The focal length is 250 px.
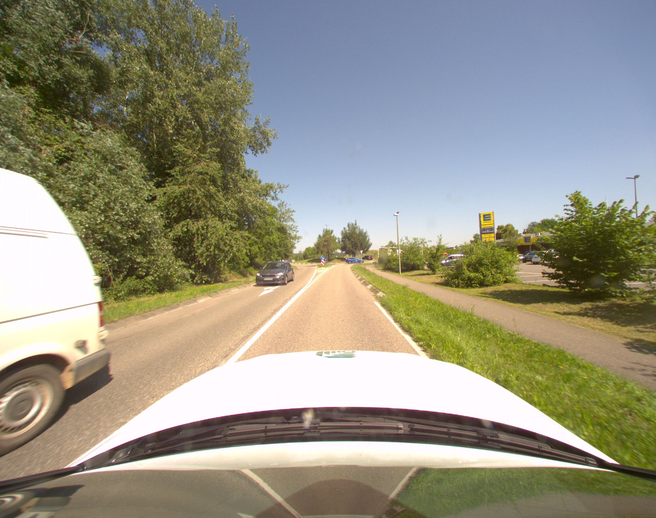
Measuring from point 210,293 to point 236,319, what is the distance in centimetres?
482

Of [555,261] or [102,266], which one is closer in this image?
[102,266]

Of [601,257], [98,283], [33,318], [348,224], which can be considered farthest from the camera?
[348,224]

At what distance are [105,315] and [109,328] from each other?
0.15m

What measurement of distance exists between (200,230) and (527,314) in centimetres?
1560

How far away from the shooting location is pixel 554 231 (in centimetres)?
812

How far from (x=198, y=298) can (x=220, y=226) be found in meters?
6.35

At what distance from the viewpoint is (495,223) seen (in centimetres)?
3834

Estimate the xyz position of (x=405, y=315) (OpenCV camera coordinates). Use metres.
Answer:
(1.78, 1.41, 6.01)

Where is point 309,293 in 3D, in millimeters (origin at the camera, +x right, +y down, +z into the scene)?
(-1007, 1558, 10814)

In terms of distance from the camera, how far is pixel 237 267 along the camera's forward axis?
85.8 feet

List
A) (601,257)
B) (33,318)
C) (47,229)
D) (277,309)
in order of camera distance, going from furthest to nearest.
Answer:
(601,257) > (277,309) > (47,229) > (33,318)

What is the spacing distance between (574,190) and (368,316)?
7759mm

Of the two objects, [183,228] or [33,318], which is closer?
[33,318]

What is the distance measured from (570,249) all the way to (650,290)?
2229 millimetres

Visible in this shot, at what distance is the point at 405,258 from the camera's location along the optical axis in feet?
90.7

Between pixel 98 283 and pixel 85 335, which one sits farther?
pixel 98 283

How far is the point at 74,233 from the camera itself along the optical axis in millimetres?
2677

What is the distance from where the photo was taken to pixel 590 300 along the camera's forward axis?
8049mm

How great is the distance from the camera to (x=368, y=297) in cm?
957

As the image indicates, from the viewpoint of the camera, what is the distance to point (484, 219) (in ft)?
128

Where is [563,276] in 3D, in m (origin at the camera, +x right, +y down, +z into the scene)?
(8.11, 0.64, 8.62)

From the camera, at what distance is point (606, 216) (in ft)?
23.8
